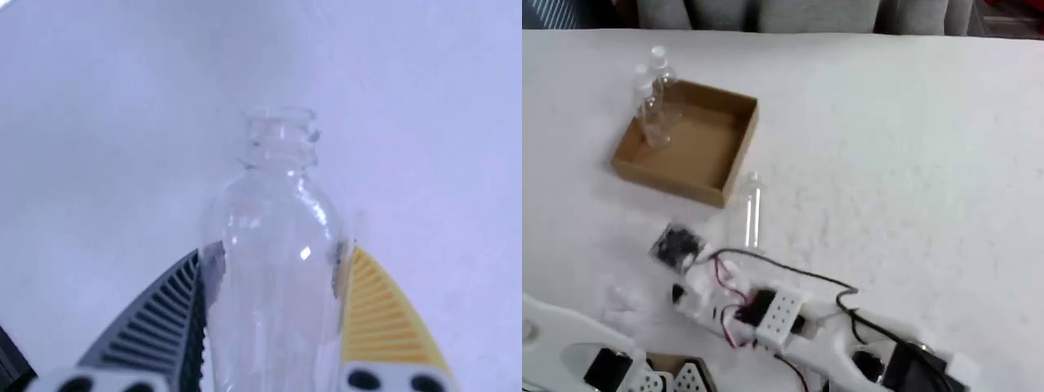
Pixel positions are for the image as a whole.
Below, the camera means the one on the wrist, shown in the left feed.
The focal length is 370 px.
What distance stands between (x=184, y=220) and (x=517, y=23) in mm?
235

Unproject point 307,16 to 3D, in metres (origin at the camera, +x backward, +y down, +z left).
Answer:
(-0.227, -0.112, -0.028)

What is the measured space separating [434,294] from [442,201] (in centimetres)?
5.8

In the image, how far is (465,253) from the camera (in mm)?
225

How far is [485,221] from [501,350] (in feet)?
0.26

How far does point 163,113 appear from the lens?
0.24m

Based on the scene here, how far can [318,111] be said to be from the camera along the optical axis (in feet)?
0.75

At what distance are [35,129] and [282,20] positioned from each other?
0.581ft

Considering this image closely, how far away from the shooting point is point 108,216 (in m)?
0.25

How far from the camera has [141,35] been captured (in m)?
0.24

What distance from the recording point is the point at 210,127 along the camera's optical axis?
0.774 feet

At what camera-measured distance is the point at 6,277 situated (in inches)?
10.15

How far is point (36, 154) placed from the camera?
9.79 inches

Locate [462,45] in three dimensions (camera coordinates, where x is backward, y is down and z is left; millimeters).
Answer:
(-219, -91, -119)
